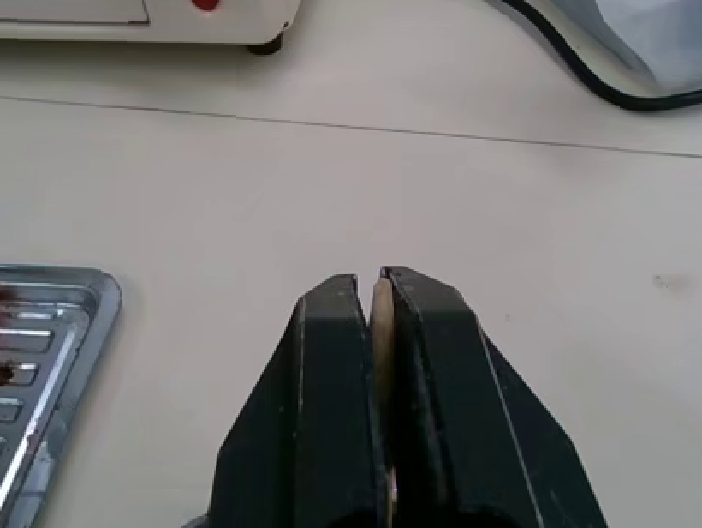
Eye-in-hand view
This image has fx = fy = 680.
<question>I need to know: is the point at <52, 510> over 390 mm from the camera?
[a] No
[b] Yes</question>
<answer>a</answer>
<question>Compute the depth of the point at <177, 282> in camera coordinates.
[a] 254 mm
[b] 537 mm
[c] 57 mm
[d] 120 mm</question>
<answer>a</answer>
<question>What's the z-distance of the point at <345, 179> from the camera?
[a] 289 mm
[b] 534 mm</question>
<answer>a</answer>
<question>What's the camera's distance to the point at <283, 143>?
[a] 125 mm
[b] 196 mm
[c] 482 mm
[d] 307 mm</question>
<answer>d</answer>
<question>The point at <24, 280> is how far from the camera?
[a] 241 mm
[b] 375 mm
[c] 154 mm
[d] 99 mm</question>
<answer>a</answer>
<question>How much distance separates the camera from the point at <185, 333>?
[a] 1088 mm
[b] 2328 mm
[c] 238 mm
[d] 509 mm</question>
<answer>c</answer>
